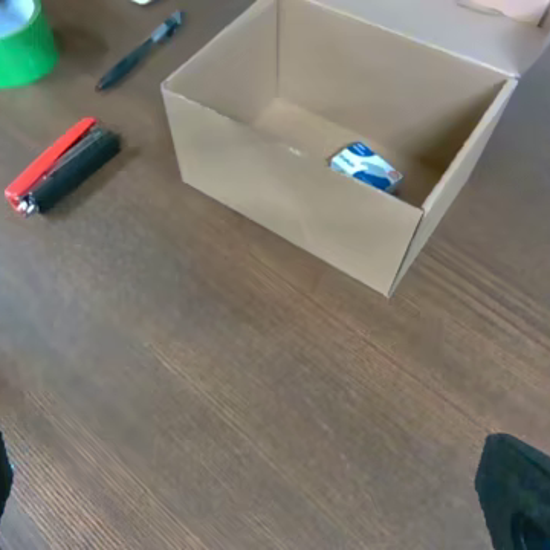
Input: Homework: given the wrist camera view, must the robot's hand move up or down to point directly at the box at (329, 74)? Reply in plain English.
Output: In this camera frame, the fingers aim at the box once they move up.
Input: How far forward of the tool tip is the box, along the tool axis? Reply in plain English.
Output: Counting only the direction the gripper points, the box is ahead of the jaw tips by 14.5 in.
Input: Check whether the box lies right of the TCP. Reply YES or NO.
Output: YES
